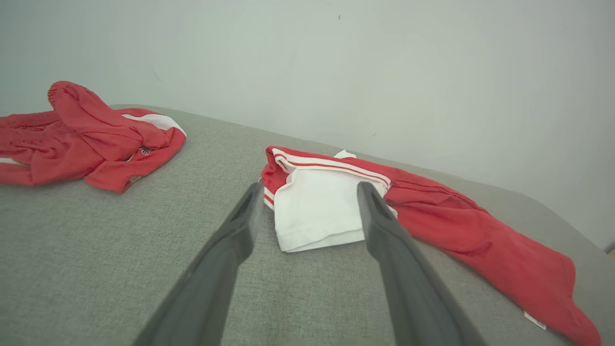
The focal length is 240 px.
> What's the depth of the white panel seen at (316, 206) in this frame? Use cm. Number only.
24.4
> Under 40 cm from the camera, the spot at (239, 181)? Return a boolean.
True
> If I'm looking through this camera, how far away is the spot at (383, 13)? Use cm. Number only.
51.9
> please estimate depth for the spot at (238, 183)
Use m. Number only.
0.289
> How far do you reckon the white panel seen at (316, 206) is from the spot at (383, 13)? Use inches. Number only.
20.4
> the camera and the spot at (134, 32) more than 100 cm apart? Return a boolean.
False
